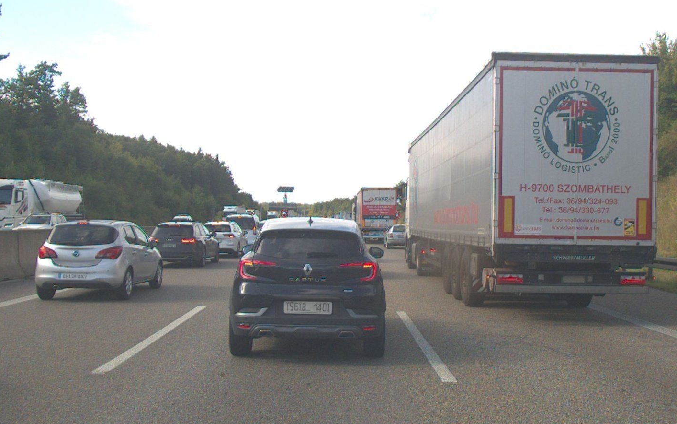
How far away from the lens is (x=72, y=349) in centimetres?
935

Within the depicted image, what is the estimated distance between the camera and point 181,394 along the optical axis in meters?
6.95

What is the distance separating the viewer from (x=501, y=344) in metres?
9.93

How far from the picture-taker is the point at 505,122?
11641 mm

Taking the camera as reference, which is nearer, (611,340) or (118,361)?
(118,361)

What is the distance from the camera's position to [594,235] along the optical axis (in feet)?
38.3

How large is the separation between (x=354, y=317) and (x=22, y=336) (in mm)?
4844

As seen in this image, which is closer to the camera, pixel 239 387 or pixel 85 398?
pixel 85 398

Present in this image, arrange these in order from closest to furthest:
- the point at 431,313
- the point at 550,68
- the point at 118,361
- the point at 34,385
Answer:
the point at 34,385
the point at 118,361
the point at 550,68
the point at 431,313

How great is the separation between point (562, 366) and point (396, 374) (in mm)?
1939

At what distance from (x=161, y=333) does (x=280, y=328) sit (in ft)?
9.77

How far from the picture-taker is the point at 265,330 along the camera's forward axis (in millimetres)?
8320

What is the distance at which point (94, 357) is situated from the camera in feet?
28.5

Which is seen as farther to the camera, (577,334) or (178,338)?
(577,334)

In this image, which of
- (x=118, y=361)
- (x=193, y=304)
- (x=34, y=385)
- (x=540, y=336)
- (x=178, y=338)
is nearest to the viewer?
(x=34, y=385)

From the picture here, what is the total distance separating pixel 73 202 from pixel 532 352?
51.0 metres

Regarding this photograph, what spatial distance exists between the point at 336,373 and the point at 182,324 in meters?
4.28

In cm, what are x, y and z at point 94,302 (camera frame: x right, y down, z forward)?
(-454, 161, 1456)

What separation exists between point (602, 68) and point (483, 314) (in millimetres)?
4325

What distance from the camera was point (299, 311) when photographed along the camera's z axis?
8.36m

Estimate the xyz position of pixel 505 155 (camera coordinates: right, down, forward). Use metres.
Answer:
(2.52, -0.82, 11.63)

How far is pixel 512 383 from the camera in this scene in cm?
743

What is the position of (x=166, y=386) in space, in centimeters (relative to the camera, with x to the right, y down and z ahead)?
(-161, 155, 729)
